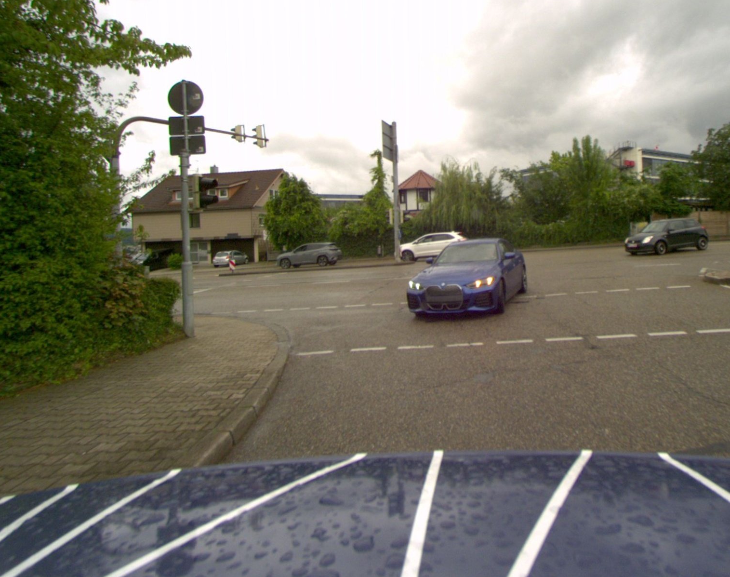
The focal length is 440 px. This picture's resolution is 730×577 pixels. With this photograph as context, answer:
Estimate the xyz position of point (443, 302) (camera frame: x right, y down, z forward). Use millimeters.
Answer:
(1461, 252, 7846)

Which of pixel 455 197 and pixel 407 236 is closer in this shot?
pixel 455 197

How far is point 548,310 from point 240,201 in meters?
41.1

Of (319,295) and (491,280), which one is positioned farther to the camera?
(319,295)

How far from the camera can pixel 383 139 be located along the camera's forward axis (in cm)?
2250

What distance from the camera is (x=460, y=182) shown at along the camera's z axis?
32557 mm

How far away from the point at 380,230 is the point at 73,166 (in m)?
31.8

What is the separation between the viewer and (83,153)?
587cm

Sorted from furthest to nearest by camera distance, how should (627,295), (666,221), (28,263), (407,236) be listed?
(407,236) → (666,221) → (627,295) → (28,263)

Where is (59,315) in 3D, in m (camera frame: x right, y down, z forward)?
(-3.35, 0.25, 5.73)

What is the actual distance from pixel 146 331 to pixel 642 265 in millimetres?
15887

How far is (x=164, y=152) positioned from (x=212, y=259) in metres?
42.7

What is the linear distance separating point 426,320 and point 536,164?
32190 mm

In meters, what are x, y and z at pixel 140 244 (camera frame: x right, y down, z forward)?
(-3.23, -0.70, 7.19)

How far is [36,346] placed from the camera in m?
5.43

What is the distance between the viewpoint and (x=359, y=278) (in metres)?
18.8

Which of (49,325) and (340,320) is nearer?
(49,325)

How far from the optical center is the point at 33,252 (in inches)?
208

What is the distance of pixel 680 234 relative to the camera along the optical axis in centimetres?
1676

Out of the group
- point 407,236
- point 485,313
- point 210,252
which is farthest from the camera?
point 210,252

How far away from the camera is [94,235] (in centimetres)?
594

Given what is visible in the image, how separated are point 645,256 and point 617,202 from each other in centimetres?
1250

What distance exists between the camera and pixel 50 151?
524 cm
